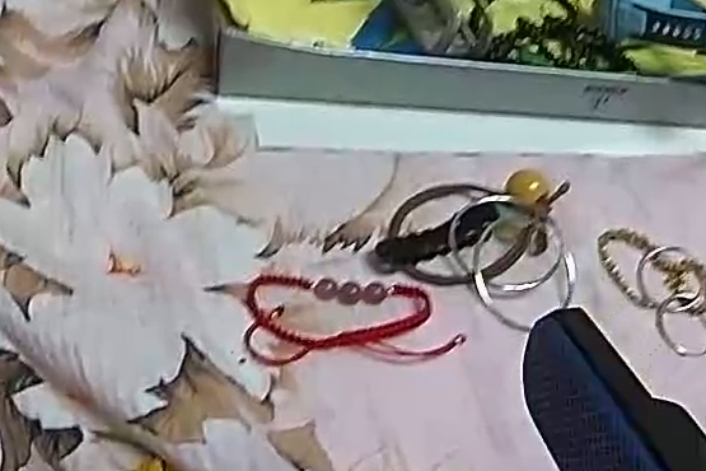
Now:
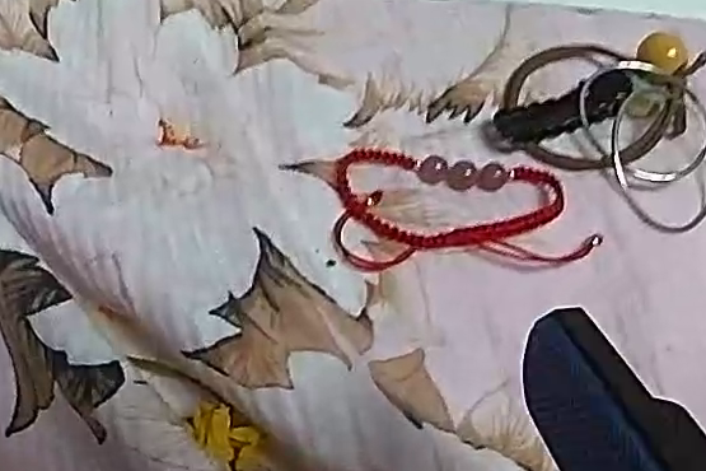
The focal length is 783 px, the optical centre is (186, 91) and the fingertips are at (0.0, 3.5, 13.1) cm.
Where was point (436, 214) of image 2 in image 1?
[327, 323]
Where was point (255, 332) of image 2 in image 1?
[179, 405]
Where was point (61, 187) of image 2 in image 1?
[35, 303]
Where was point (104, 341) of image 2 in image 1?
[69, 413]
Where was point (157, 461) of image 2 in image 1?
out of view
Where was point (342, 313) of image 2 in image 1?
[250, 397]
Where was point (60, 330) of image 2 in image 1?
[35, 405]
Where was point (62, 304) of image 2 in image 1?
[37, 387]
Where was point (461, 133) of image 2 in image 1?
[350, 259]
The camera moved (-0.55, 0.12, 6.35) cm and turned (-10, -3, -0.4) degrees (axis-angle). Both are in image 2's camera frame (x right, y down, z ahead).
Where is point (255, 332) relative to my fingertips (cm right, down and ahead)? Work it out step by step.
Same point in image 1: (179, 405)
Lens distortion: too large to triangulate
Depth by eye ≈ 15.6 cm
Right of the camera ≈ 1.4 cm
Down from the camera ≈ 5.0 cm
Offset = (right, down, depth) - fingertips = (1.4, 5.0, 15.6) - (0.0, 3.5, 13.1) = (1.4, 1.5, 2.5) cm
Would closing now pinch that exact spot? no
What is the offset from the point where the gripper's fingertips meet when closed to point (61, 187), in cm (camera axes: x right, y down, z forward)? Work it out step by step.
Same point in image 1: (35, 303)
Lens distortion: too large to triangulate
Depth by eye ≈ 17.8 cm
Right of the camera = (x - centre x) * depth / focal length = (61 - 186) * 17.8 / 783 = -2.8 cm
Down from the camera = (y - centre y) * depth / focal length = (187 - 91) * 17.8 / 783 = 2.2 cm
Offset = (right, down, depth) - fingertips = (-2.8, 2.2, 17.8) - (0.0, 3.5, 13.1) = (-2.8, -1.3, 4.7) cm
Would closing now pinch that exact spot? no
